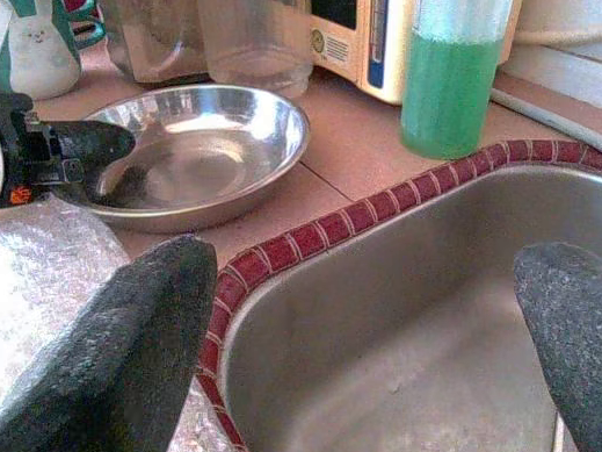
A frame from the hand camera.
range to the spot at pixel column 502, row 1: 28 cm
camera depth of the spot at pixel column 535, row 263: 9 cm
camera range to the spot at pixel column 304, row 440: 33 cm
